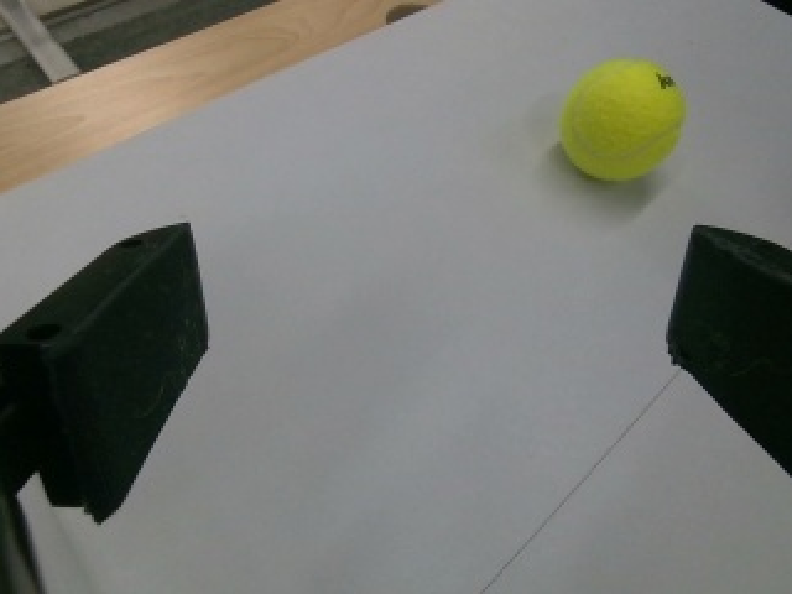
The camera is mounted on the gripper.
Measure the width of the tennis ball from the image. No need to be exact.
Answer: 6 cm.
